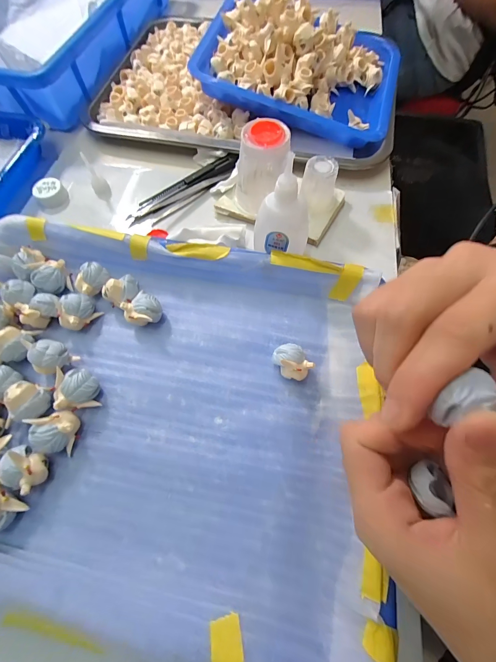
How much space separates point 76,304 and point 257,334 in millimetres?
144

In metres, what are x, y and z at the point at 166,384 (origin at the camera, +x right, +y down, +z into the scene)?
(-0.062, 0.040, 0.214)

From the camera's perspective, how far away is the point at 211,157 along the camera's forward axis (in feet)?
1.03

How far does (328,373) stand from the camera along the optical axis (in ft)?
0.71

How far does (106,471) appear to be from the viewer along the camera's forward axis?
194 mm

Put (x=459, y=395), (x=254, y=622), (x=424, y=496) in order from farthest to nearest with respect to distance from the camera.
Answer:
(x=254, y=622), (x=424, y=496), (x=459, y=395)

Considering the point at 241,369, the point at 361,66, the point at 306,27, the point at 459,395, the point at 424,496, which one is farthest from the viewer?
the point at 361,66

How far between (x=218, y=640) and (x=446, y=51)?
112.7 centimetres

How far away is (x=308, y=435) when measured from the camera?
201 millimetres

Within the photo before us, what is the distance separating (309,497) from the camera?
0.18 meters

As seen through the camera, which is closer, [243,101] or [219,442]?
[219,442]

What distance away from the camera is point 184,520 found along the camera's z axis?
184 mm

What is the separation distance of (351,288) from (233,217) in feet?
0.45

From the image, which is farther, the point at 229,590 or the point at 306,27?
the point at 306,27

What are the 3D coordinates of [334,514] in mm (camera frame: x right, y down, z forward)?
(54, 114, 177)

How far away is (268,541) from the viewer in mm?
177

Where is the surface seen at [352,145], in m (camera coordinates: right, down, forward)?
(0.118, -0.208, 0.319)

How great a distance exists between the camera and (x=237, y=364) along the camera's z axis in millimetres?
222

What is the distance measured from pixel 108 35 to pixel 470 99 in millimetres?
928

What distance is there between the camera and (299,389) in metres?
0.21

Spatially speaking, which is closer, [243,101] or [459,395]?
[459,395]

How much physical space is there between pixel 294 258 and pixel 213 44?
0.919 feet

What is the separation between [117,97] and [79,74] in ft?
0.14
